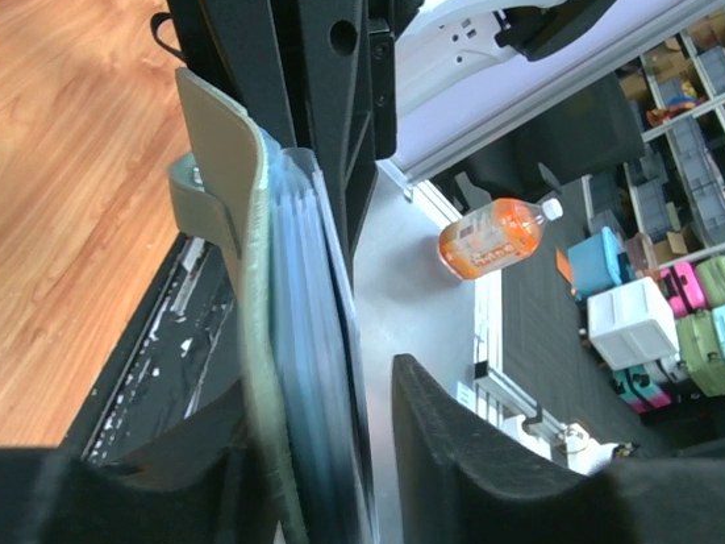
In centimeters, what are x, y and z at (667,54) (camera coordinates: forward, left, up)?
(579.1, -304.7, 216.9)

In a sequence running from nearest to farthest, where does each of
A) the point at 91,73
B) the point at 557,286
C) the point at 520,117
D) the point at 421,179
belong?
the point at 91,73, the point at 520,117, the point at 421,179, the point at 557,286

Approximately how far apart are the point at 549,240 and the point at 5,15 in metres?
4.162

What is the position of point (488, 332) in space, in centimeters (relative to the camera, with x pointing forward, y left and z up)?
(101.7, -22.3, -10.8)

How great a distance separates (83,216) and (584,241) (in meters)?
4.369

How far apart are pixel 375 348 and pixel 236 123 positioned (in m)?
0.642

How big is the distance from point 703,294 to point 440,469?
4.758 meters

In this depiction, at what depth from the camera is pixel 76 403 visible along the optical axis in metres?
0.439

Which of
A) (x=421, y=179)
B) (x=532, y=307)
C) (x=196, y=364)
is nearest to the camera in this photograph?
(x=196, y=364)

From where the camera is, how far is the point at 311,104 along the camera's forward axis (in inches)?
6.12

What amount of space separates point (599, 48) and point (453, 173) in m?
1.989

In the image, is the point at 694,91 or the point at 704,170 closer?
the point at 704,170

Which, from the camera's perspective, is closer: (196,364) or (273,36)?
(273,36)

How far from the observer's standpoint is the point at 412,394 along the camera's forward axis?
0.116m

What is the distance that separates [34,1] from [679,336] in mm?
4387

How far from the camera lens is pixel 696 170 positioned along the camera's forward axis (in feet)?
15.394

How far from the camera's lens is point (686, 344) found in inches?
156.62

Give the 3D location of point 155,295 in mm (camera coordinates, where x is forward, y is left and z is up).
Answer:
(534, 197, -23)

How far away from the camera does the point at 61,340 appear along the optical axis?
0.449m

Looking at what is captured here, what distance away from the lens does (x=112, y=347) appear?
479 millimetres

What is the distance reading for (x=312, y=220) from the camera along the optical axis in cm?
10.7

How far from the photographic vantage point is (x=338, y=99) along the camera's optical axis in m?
0.158

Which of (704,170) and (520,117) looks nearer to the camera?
(520,117)
